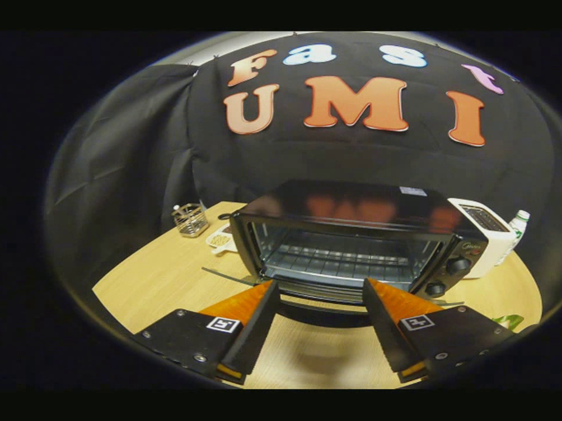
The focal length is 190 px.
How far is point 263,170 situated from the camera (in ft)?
2.78

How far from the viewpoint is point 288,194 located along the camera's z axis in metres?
0.37

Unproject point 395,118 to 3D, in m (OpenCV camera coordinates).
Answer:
(0.346, -0.350, 0.470)

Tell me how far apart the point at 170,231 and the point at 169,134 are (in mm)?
635

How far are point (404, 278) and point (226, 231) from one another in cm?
61.3

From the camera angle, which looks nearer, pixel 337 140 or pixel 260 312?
pixel 260 312

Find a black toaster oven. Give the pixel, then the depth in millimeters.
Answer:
(351,204), 293 millimeters

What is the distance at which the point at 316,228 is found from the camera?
256 millimetres

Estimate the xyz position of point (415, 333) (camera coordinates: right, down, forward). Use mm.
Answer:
(54, 61, 50)

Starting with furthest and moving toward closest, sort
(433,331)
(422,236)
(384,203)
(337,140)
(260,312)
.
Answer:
(337,140), (384,203), (422,236), (260,312), (433,331)

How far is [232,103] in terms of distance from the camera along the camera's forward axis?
0.70 m

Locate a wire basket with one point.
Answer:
[190, 219]

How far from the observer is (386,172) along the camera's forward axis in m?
0.59

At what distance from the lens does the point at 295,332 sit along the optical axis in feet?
0.91

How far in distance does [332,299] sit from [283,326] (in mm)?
113

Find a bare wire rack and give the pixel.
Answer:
(339,260)

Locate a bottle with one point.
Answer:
(518,225)

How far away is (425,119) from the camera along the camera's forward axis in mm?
424

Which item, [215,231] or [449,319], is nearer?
[449,319]

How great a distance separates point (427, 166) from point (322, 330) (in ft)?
2.13

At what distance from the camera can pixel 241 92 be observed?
654mm

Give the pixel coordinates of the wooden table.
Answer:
(164,280)

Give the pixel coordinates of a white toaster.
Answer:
[495, 249]
